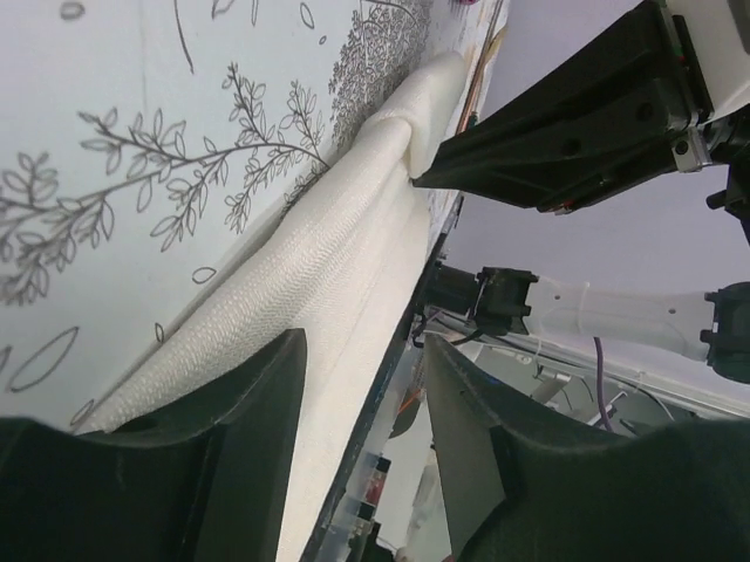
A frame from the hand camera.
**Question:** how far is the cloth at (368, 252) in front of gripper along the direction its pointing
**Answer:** approx. 0.056 m

